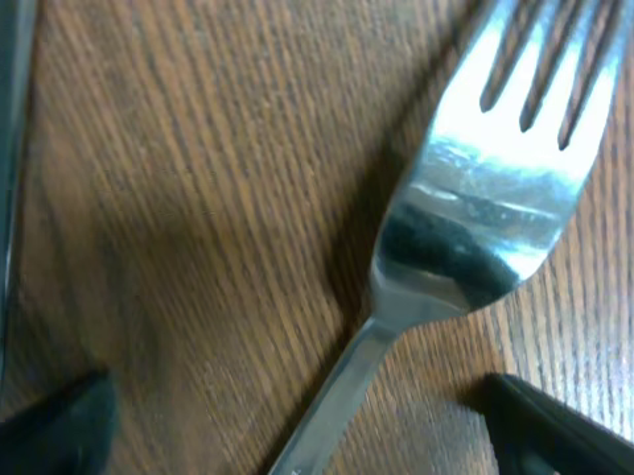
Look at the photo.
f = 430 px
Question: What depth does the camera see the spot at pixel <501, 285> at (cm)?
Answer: Approx. 6.8 cm.

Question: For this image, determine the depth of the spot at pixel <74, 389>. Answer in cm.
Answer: Approx. 7.9 cm.

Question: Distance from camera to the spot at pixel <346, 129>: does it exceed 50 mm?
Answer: Yes.

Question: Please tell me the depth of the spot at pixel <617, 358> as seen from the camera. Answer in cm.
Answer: Approx. 9.6 cm.

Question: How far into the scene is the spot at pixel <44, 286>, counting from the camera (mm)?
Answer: Approx. 85 mm.

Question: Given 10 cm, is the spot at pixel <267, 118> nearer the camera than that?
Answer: Yes.

